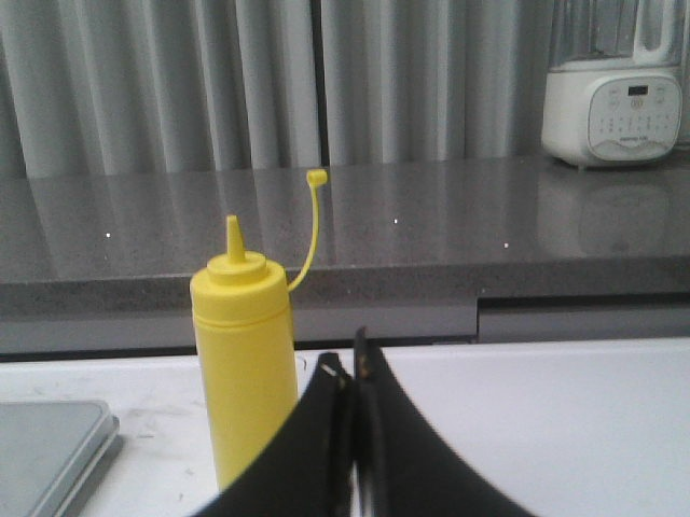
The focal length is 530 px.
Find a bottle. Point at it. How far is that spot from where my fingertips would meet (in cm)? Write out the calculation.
Where the fingertips would meet: at (355, 391), depth ≈ 11.7 cm
Bottle: at (240, 298), depth ≈ 31.8 cm
Forward = object depth − fingertip depth = 31.8 − 11.7 = 20.1 cm
Right of the fingertips ≈ -6.3 cm
Down from the fingertips ≈ 0.0 cm
Total distance = √(forward² + right² + down²) = √(20.1² + (-6.3)² + 0.0²) = 21.1 cm
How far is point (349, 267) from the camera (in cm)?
54.6
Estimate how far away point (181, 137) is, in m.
1.15
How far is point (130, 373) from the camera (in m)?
0.56
